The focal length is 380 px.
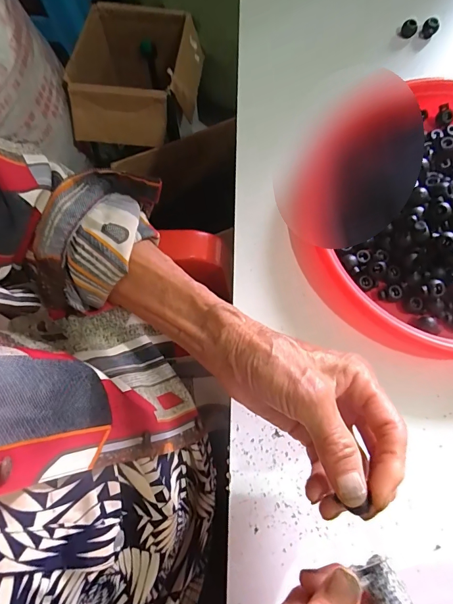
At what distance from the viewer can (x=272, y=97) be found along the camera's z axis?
0.429 meters

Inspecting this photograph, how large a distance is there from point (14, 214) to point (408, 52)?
41.9cm

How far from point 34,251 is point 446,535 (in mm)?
374

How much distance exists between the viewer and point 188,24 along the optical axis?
28.21 inches

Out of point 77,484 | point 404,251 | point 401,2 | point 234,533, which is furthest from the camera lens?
point 401,2

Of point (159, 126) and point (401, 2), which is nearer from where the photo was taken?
point (401, 2)

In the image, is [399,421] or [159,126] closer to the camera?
[399,421]

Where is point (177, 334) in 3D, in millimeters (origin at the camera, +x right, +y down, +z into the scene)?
(-34, 23, 272)

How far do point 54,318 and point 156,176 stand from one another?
1.672 ft

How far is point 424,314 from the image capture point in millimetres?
321

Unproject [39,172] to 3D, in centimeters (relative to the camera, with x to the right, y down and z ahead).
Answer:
(-13.2, -9.1, 27.2)

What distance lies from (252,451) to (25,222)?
239mm

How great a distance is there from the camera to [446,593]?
278mm

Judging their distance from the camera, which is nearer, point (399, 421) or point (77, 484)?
point (399, 421)

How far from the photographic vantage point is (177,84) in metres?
0.666

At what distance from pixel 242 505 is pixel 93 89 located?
670mm

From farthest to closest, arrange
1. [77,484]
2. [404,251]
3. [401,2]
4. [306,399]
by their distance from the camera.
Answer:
[401,2] > [404,251] > [77,484] > [306,399]

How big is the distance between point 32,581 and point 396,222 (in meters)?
0.358

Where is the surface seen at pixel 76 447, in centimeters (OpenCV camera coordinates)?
(-9.8, 9.6, 25.2)

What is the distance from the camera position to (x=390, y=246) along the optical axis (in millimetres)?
337

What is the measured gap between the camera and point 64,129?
0.694 m

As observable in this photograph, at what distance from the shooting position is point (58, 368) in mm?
243

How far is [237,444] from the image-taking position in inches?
12.02
